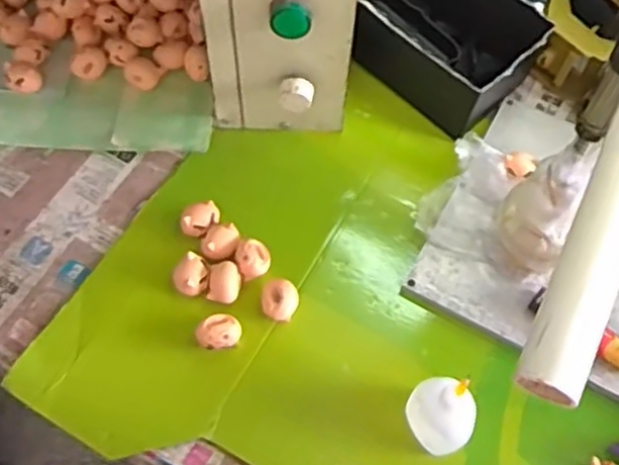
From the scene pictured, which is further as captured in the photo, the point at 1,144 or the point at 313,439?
the point at 1,144

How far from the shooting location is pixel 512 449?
47.4cm

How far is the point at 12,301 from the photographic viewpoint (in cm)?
51.8

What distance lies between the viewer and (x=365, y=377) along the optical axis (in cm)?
49.9

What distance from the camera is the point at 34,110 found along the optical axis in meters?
0.580

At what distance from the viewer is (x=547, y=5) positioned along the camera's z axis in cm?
57.8

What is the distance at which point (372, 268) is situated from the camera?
0.531m

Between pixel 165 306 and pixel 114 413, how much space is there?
0.269 feet

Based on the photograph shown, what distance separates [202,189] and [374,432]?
0.744 ft

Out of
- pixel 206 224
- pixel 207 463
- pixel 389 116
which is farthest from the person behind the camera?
pixel 389 116

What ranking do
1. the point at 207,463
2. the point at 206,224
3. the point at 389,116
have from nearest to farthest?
the point at 207,463, the point at 206,224, the point at 389,116

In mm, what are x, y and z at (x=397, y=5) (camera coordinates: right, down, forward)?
(77, -200, 616)

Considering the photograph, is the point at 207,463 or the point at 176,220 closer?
the point at 207,463

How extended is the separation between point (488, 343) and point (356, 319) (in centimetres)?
9.6

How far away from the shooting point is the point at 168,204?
55.1 cm

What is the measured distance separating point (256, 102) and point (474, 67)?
0.630 feet

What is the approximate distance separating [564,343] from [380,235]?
1.104 feet

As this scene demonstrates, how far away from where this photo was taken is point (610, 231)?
22.3 centimetres

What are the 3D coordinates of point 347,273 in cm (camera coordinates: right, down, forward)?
(2.9, 3.1, 52.9)

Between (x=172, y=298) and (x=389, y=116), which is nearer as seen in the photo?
(x=172, y=298)

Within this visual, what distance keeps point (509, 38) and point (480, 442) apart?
0.336m

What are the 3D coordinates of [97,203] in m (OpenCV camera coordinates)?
(-0.168, -0.023, 0.556)

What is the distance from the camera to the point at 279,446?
0.478m
